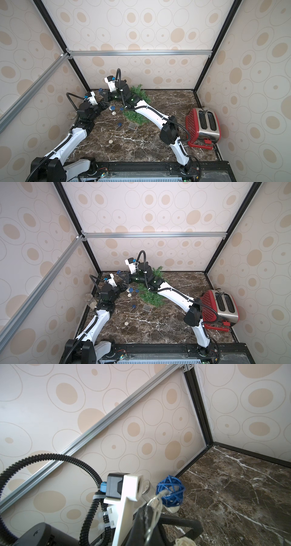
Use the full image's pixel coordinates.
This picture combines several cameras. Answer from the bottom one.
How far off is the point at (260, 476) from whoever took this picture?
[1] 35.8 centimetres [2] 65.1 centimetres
[1] 35.8 centimetres

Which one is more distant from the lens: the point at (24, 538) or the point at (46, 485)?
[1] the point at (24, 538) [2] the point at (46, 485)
[2] the point at (46, 485)

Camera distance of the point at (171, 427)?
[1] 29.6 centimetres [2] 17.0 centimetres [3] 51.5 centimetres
[3] 51.5 centimetres

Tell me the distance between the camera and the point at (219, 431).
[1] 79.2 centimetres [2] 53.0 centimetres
[2] 53.0 centimetres

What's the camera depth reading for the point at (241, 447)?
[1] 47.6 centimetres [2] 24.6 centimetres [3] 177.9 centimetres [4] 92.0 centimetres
[1] 47.6 centimetres

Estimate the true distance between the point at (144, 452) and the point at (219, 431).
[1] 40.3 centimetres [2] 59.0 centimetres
[1] 40.3 centimetres

